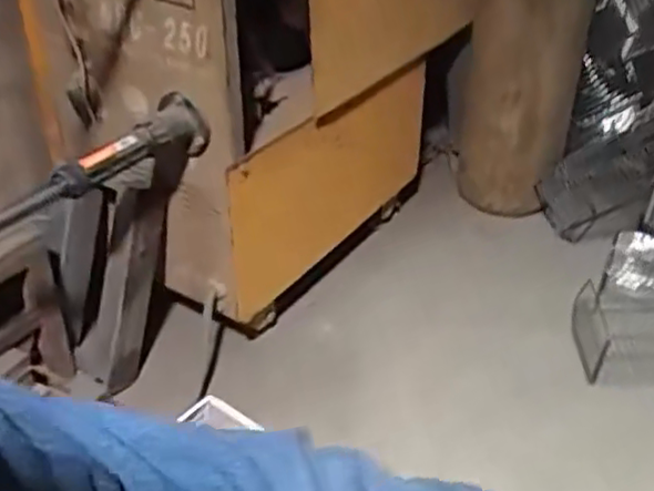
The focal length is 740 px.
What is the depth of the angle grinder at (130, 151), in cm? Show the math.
Endpoints: (63, 196), (197, 107)
True size ~ 19.1 cm
Size in pixels = sqrt((197 - 63)**2 + (196 - 107)**2) = 161 px
Depth = focal length * true size / size in pixels = 740 * 19.1 / 161 = 87.8 cm
